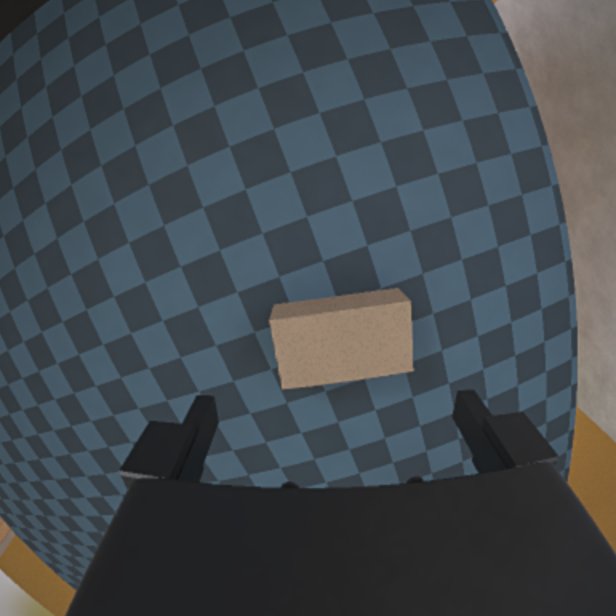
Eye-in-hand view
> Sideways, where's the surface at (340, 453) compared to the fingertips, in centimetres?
right: 1.3 centimetres
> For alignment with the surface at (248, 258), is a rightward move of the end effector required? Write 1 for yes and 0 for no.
0
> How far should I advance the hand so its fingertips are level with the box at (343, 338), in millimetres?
72 millimetres
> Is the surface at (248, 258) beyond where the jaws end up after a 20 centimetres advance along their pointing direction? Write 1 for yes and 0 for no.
0
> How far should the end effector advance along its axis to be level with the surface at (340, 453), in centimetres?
10.4 centimetres
